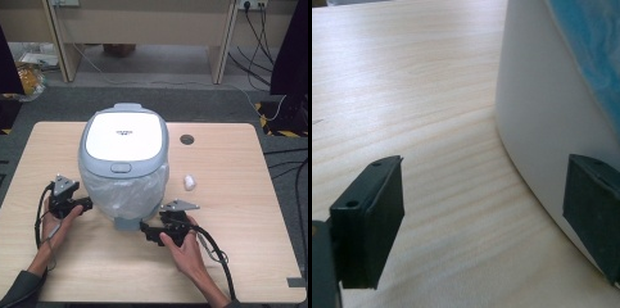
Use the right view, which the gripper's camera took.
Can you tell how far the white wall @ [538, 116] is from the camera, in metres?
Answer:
Roughly 0.122 metres.
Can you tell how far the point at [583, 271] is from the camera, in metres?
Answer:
Roughly 0.130 metres.
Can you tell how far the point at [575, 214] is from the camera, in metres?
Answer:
Roughly 0.092 metres.
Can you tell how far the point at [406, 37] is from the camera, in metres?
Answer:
Roughly 0.275 metres.
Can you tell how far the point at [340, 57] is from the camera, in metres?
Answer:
Roughly 0.240 metres.
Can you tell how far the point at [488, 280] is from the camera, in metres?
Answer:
Roughly 0.123 metres.
